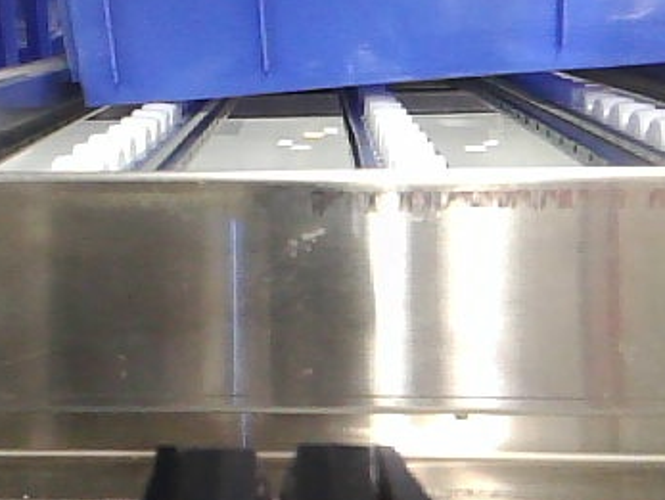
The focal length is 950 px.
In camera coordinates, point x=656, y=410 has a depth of 10.6 inches.
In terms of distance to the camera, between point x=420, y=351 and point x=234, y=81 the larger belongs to point x=234, y=81.
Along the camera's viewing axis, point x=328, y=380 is 10.3 inches out.
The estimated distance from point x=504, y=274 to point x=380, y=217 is 1.4 inches.
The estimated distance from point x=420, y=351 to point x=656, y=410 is 2.6 inches.
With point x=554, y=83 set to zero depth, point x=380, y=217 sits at -18.0 inches.
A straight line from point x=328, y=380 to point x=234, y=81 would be 15.2 inches long.
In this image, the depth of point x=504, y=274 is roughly 10.1 inches.
